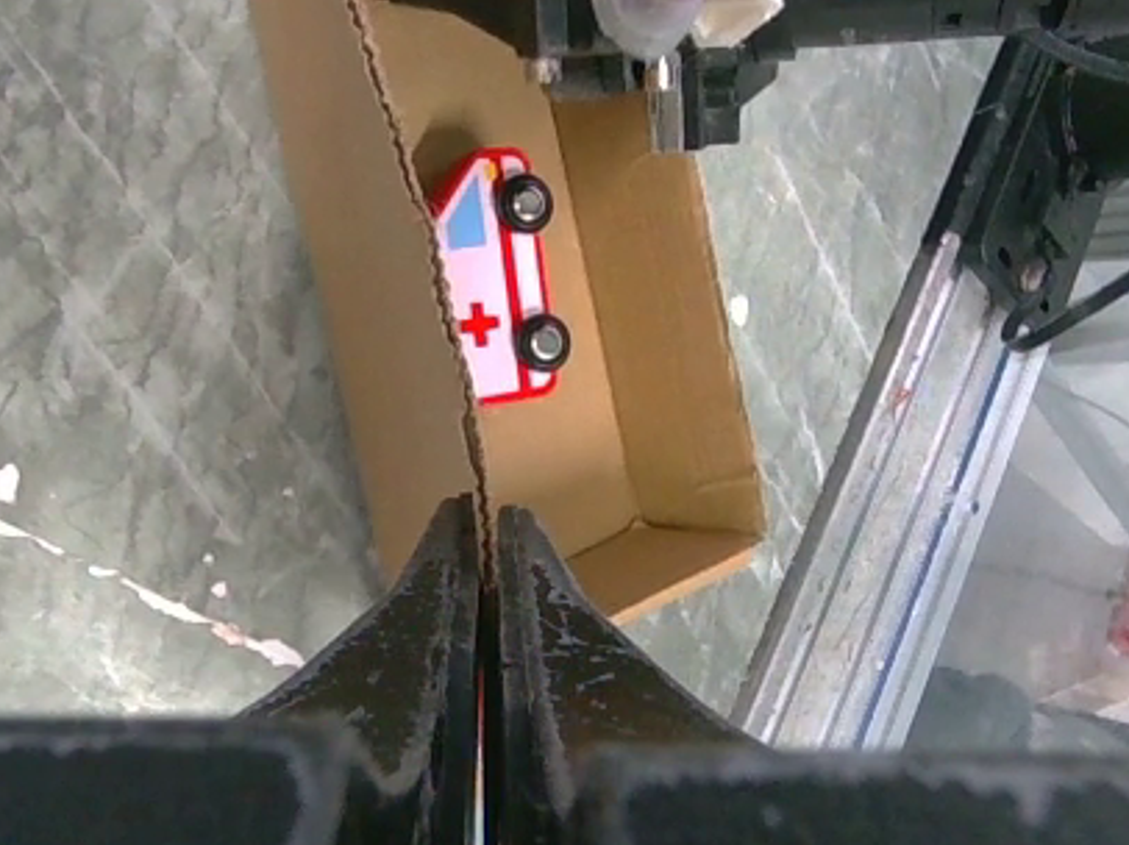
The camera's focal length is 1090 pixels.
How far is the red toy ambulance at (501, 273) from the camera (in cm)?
30.3
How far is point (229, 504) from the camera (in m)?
0.286
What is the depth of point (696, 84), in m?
0.194
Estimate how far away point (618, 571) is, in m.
0.330
